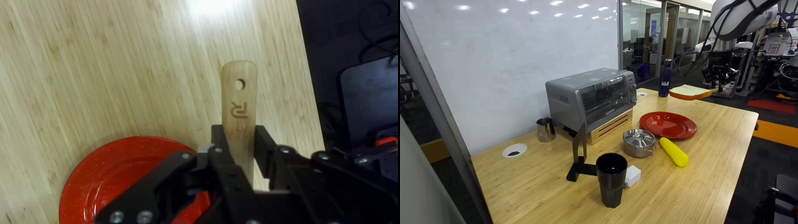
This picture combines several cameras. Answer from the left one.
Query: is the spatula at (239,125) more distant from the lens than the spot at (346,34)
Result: nope
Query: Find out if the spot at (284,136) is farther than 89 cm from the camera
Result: nope
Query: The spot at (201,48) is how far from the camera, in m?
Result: 0.34 m
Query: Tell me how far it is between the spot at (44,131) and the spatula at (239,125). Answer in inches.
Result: 13 in
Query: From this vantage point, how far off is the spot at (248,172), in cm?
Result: 10 cm
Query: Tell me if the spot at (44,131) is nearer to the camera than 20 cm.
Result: nope
